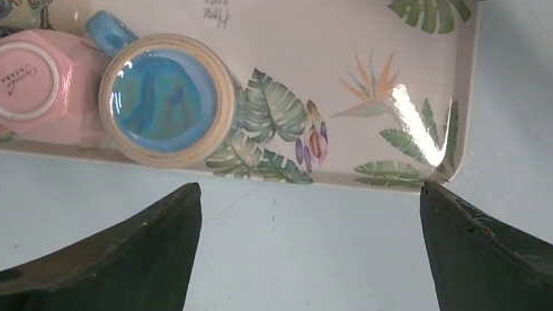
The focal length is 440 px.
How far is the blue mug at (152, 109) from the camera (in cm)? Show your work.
True size ≈ 8.2 cm
Edge pixels: (137, 161), (176, 35)
Apparent size = sqrt((176 - 137)^2 + (161 - 35)^2) = 132 px
Distance = focal length * true size / apparent size = 440 * 8.2 / 132 = 27.3 cm
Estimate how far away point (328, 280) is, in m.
0.400
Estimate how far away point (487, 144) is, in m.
0.414
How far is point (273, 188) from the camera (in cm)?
39.5
